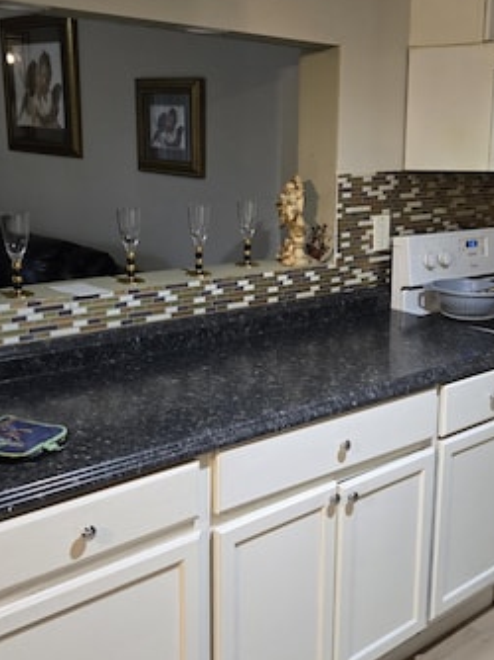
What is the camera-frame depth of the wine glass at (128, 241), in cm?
245.9
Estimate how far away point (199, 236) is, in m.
2.564
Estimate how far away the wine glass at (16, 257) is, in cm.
220.9
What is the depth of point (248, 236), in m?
2.715
